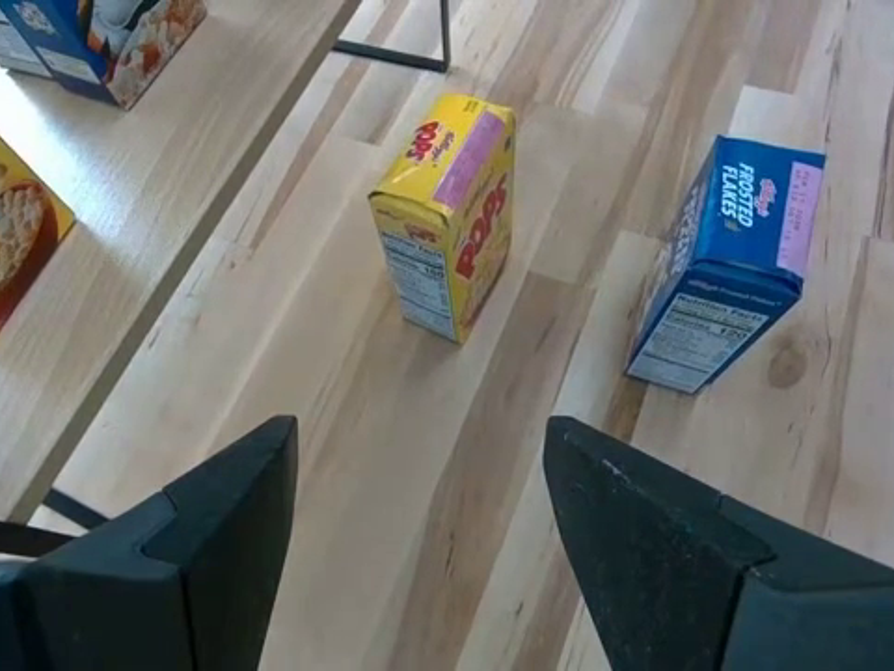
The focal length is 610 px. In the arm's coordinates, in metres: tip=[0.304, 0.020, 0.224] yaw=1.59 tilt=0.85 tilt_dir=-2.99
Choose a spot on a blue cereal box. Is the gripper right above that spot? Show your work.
Blue cereal box: at (729, 278)
Going straight down, the gripper lands at: (464, 584)
Gap right in the image ≈ 0.114 m
Gap up in the image ≈ 0.097 m
Image right, in the arm's axes = (cos(yaw), sin(yaw)) = (cos(1.59), sin(1.59)) = (-0.019, 1.000)
Image up, in the arm's axes = (-sin(yaw), cos(yaw)) = (-1.000, -0.019)
Move = gap right × image right + gap up × image up = 0.114 × (-0.019, 1.000) + 0.097 × (-1.000, -0.019) = (-0.099, 0.112) m
Target = tip + move = (0.304, 0.020) + (-0.099, 0.112) = (0.205, 0.132) m
Distance to move = √((-0.099)² + 0.112²) = 0.149 m
Lined up (within 0.02 m)? 0.149 ≥ 0.02, so no
